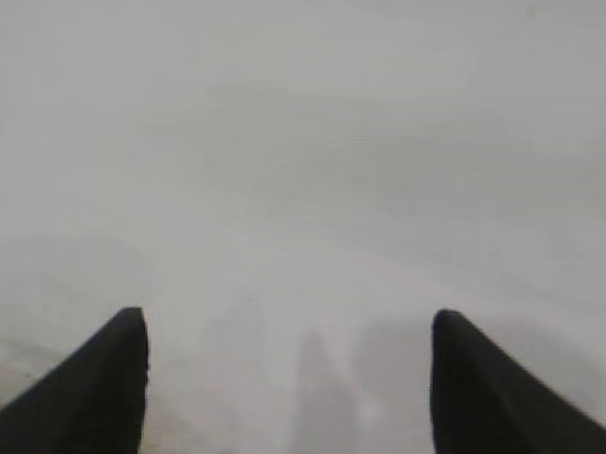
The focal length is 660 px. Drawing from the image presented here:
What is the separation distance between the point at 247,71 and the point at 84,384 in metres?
0.279

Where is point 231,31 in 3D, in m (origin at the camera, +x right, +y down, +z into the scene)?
(-0.040, -0.110, 0.364)

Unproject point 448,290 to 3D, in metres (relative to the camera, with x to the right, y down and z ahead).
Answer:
(0.061, 0.026, 0.278)

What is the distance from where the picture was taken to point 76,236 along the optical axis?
13.25 inches

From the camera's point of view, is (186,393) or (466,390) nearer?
(466,390)

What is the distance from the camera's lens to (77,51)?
386 mm

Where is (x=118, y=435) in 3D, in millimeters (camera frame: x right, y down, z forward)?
(-29, 33, 106)

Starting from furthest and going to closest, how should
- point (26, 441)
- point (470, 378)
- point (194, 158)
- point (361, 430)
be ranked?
point (194, 158) > point (361, 430) > point (470, 378) > point (26, 441)

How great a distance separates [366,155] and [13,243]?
0.189 meters

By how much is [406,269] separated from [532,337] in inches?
2.20

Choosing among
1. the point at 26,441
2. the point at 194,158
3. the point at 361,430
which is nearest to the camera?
the point at 26,441

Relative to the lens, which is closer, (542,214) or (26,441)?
(26,441)

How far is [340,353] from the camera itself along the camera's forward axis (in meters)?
0.279

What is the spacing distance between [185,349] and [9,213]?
13.3 centimetres

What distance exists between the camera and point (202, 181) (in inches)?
12.99

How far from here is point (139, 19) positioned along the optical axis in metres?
0.384

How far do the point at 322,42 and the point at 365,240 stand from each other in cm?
11.7

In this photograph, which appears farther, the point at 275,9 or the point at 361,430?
the point at 275,9

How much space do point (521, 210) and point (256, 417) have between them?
0.465ft

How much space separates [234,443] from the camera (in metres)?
0.276

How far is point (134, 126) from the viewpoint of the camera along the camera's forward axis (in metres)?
0.354

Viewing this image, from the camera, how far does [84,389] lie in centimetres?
9.2

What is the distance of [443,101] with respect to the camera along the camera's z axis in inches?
12.37
